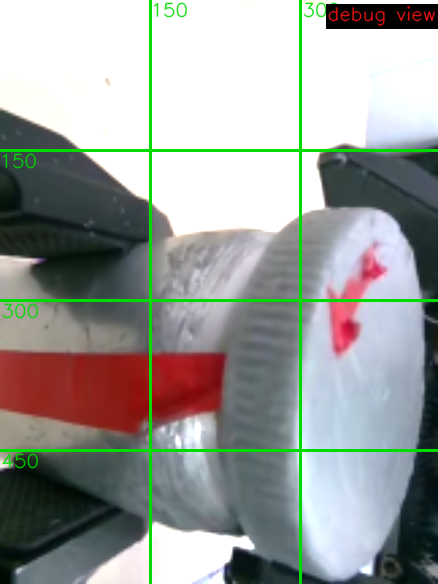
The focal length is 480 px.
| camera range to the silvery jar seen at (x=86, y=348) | 6 cm |
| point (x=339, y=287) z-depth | 6 cm |
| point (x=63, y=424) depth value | 6 cm |
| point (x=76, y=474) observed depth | 7 cm |
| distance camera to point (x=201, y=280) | 6 cm |
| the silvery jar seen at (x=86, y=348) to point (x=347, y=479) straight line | 4 cm |
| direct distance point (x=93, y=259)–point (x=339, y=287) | 4 cm |
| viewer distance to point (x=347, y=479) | 6 cm |
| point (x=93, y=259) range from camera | 7 cm |
